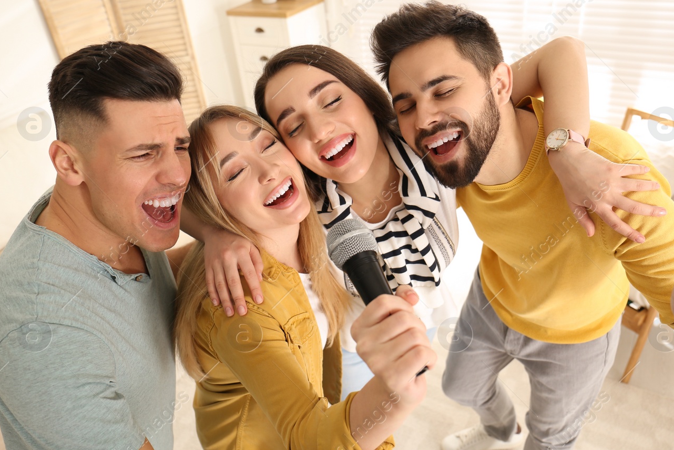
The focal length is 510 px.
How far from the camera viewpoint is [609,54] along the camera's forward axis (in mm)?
3292

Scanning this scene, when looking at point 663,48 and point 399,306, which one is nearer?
point 399,306

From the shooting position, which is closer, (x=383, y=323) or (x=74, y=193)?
(x=383, y=323)

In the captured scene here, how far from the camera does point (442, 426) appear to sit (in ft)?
7.04

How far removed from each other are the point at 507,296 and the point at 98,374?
113cm

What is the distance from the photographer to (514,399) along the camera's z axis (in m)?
2.22

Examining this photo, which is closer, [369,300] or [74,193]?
[369,300]

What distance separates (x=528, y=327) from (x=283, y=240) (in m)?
0.78

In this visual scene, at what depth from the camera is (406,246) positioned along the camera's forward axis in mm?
1426

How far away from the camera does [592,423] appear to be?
6.83 ft

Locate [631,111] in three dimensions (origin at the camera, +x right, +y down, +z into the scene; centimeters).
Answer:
(146, -56, 250)

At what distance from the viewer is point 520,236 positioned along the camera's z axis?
1354 millimetres

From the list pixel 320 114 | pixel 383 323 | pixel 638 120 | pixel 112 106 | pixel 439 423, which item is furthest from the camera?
pixel 638 120

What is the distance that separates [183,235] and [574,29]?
2.83 meters

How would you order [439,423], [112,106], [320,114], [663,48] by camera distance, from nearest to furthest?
[112,106], [320,114], [439,423], [663,48]

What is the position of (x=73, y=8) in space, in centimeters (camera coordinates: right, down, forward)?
(-178, -146, 350)

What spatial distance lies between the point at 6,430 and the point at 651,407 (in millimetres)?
2294

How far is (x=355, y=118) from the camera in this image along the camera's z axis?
134 centimetres

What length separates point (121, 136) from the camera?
3.69 ft

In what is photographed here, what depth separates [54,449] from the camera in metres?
1.01

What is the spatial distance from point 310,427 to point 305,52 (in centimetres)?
94

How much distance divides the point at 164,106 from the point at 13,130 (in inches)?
82.7

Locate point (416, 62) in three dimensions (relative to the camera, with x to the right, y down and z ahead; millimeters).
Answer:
(203, -415, 1308)
